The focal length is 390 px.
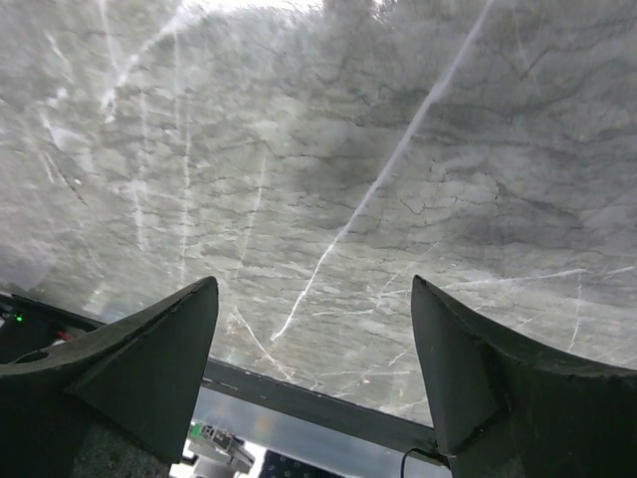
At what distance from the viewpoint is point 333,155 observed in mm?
141

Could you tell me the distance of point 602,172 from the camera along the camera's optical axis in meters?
0.11

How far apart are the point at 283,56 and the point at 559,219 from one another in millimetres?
105

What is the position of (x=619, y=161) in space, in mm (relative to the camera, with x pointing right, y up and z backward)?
(82, 21, -109)

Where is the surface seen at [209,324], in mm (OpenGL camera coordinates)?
(-41, -31, -138)

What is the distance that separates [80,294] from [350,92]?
37.9 centimetres

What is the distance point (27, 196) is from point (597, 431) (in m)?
0.31

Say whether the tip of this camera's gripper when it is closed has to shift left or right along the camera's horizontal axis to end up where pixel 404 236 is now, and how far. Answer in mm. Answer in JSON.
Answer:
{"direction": "right", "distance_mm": 38}

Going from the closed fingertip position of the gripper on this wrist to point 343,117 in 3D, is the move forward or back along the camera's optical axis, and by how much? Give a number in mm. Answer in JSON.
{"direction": "back", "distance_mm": 22}

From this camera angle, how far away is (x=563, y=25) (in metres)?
0.09

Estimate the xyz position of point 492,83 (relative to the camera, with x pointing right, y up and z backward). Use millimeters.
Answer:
(44, 41, -103)

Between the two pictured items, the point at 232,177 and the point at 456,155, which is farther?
the point at 232,177

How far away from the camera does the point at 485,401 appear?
0.08m

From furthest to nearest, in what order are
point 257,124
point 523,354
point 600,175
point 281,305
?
point 281,305
point 257,124
point 600,175
point 523,354

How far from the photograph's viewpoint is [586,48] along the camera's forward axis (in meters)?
0.09

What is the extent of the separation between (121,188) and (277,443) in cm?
65.5

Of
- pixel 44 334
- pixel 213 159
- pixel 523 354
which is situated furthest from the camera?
pixel 44 334

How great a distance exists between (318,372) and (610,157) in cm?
28.0

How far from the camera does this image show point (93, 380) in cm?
7.0

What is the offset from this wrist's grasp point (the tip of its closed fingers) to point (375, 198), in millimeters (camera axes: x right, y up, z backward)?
(24, 33, -2)

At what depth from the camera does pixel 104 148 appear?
18.2 centimetres

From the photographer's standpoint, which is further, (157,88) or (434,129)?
(157,88)

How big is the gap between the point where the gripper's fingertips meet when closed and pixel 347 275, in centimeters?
5.3

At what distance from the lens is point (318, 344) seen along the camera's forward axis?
28.5cm

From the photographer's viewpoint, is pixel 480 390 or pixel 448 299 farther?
pixel 448 299

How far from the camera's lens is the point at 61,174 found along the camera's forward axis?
213 mm

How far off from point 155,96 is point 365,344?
7.46 inches
